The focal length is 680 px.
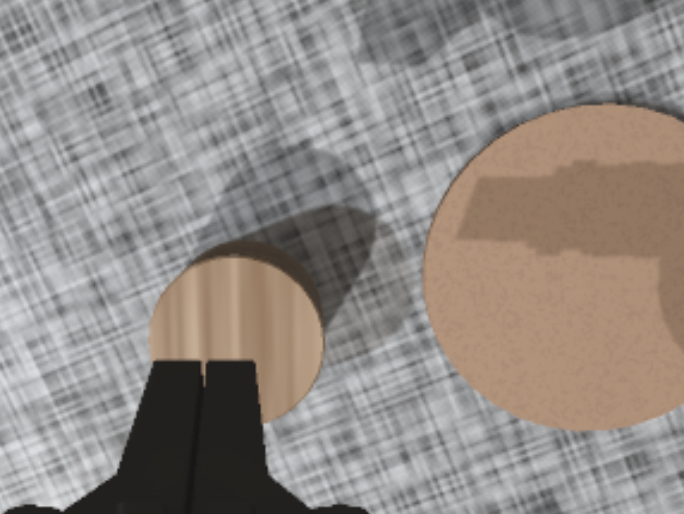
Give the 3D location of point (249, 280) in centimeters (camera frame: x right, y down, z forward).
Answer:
(-2.4, 0.6, 17.3)

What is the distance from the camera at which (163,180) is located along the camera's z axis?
0.644 ft

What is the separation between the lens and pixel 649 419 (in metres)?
0.211

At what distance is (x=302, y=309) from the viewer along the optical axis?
174 mm

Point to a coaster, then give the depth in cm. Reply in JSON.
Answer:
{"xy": [596, 266], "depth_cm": 20.3}

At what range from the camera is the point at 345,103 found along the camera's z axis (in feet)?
0.642

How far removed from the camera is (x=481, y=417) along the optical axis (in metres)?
0.212

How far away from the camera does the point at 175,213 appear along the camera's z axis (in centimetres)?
19.8

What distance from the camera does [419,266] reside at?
20.4cm

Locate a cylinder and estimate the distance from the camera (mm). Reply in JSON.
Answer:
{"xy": [245, 319], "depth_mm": 174}

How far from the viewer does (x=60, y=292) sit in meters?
0.200
